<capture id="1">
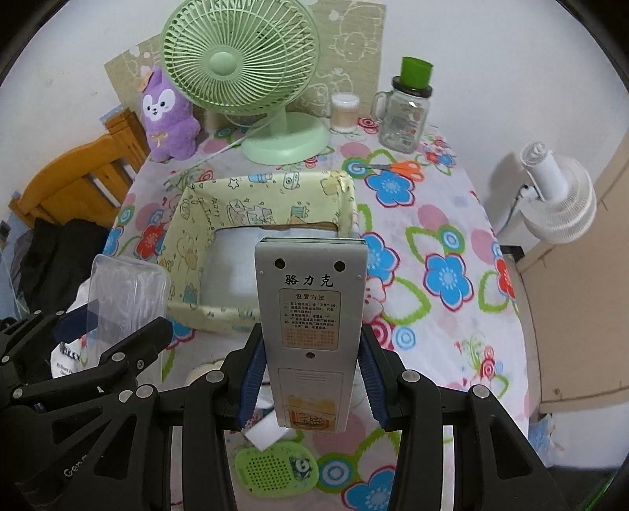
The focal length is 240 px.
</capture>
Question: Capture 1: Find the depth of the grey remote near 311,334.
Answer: 10.1 cm

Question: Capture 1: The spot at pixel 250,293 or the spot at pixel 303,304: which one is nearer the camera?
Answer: the spot at pixel 303,304

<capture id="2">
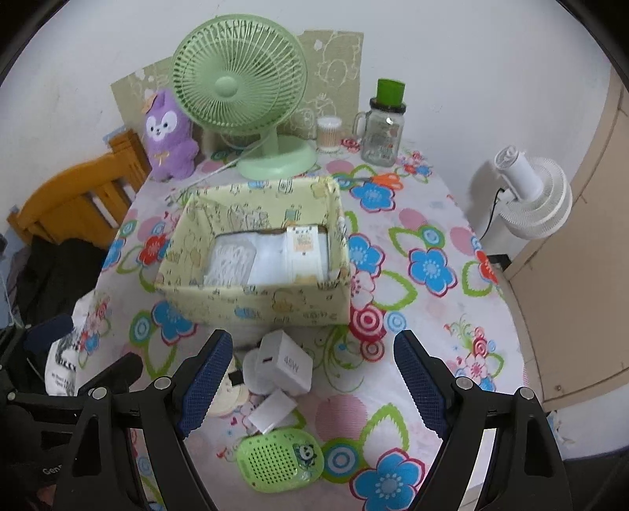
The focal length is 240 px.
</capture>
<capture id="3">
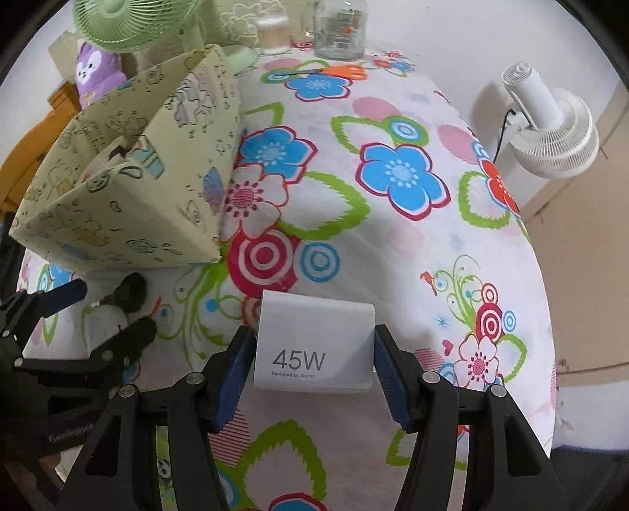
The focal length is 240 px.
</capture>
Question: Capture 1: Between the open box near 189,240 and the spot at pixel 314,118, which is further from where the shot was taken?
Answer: the spot at pixel 314,118

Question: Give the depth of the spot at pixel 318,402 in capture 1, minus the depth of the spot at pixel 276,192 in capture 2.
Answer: -18.1 cm

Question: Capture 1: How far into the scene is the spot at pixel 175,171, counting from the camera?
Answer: 41.4 cm

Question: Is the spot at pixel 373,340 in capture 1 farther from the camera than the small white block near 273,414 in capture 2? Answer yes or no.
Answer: no

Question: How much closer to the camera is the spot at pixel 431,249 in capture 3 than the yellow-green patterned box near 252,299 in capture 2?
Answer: 5.9 cm

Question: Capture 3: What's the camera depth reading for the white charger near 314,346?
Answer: 10.3 cm

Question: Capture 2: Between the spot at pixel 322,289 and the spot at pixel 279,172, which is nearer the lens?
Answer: the spot at pixel 322,289

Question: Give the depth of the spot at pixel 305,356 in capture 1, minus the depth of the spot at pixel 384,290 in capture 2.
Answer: -20.6 cm

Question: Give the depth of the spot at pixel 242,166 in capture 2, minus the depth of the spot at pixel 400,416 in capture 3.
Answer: 39.8 cm

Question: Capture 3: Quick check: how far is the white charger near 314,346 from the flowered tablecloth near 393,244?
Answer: 9.3 cm

